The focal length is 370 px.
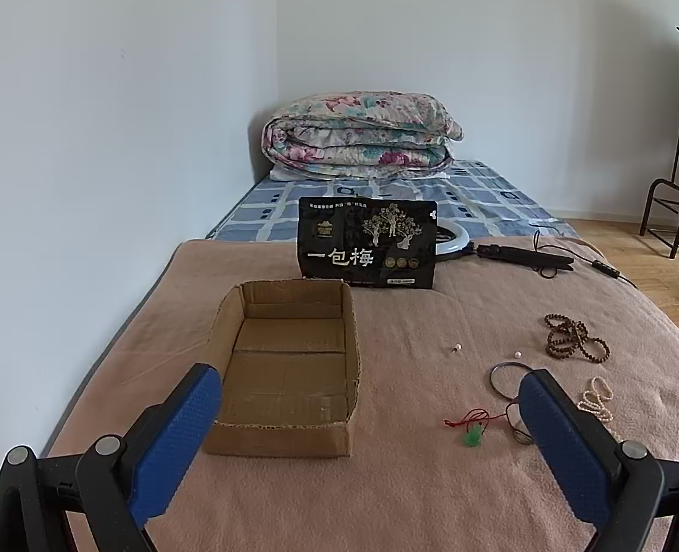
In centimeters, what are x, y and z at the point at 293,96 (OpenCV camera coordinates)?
(-23.7, -87.8, 164.3)

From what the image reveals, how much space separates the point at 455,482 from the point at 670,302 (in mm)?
1456

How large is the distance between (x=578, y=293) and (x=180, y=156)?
87.9 cm

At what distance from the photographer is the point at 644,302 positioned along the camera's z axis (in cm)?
53.9

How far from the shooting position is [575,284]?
617mm

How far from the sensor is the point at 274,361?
0.469m

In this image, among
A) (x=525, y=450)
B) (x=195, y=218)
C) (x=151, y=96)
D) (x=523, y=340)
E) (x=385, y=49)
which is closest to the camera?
(x=525, y=450)

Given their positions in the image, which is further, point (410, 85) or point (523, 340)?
point (410, 85)

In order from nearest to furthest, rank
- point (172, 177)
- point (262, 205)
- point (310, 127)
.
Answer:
point (172, 177) → point (262, 205) → point (310, 127)

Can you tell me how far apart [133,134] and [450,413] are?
2.166 feet

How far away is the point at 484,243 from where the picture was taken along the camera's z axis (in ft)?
2.524

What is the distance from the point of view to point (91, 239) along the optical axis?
0.464 m

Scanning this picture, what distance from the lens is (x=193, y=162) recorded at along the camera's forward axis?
0.813 m

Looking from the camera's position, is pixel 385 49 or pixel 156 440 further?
pixel 385 49

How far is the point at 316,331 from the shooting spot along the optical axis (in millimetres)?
521

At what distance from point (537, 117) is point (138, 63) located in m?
1.860

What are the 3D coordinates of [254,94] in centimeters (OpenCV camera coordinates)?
(-33.5, -68.9, 126.5)

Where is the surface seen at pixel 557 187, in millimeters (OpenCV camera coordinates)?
(1243, -506, 1796)

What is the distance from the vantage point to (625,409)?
1.117 feet

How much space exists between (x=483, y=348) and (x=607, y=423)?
20.9 cm

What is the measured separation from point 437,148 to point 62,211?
1244mm

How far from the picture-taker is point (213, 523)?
0.273 m

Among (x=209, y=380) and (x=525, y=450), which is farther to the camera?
(x=525, y=450)
